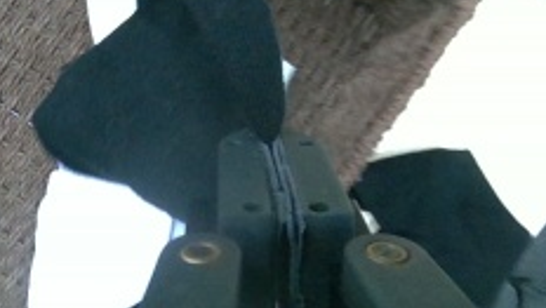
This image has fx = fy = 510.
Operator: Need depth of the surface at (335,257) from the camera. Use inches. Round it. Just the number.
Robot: 3
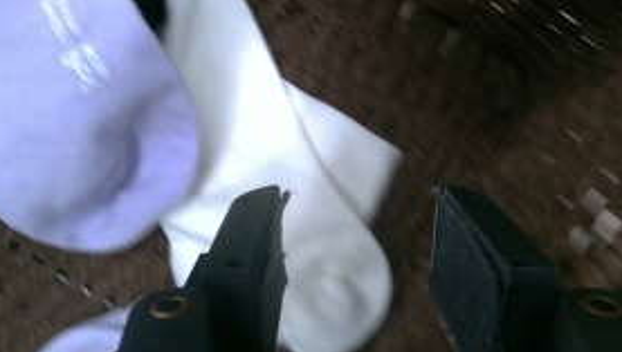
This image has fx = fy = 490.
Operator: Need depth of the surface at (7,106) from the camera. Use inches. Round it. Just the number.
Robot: 6
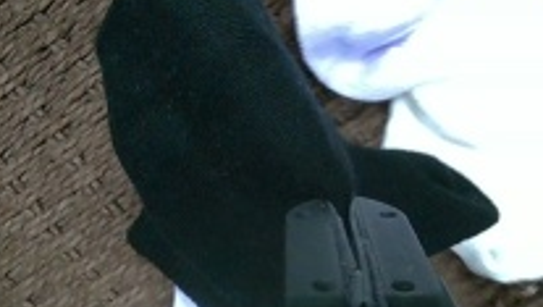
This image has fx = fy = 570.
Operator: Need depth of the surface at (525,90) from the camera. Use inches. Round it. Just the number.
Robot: 9
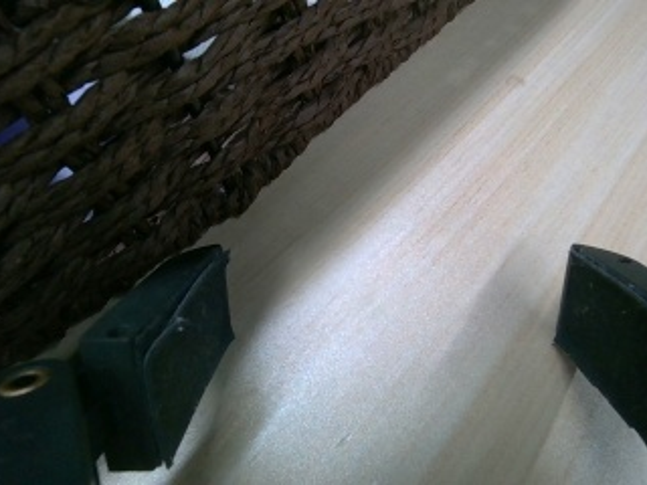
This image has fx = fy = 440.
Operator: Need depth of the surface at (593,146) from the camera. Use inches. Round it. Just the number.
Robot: 5
